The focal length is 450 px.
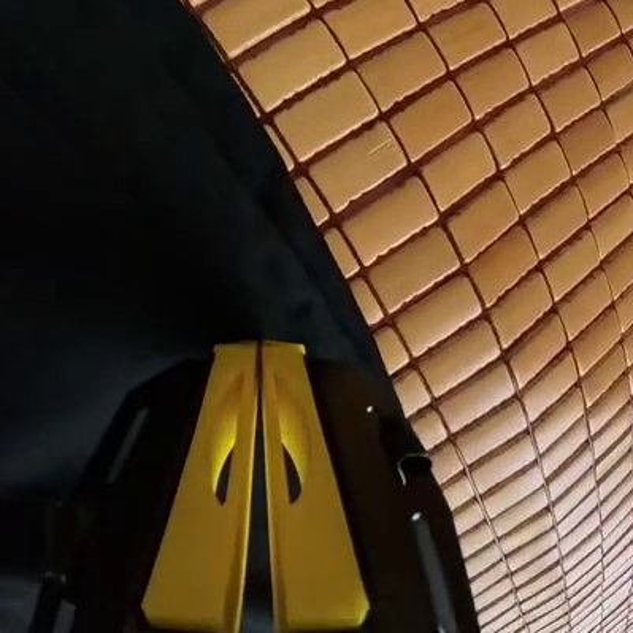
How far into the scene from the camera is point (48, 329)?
0.15 metres

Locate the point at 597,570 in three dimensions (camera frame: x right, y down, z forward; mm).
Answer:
(264, 221, 326)

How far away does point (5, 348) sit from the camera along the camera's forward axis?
0.497 ft

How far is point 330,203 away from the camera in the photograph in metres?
0.18

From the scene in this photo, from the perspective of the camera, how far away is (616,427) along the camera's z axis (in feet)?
0.90

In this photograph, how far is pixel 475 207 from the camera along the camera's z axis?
0.20 meters

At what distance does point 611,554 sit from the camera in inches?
12.82

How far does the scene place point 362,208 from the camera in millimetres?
188

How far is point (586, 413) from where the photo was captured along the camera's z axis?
259 millimetres

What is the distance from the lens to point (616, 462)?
285 millimetres

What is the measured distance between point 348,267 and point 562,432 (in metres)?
0.18

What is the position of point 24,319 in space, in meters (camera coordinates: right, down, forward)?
(-0.114, 0.000, 0.151)

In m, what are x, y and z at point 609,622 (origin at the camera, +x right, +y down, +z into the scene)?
(0.357, 0.341, 0.386)
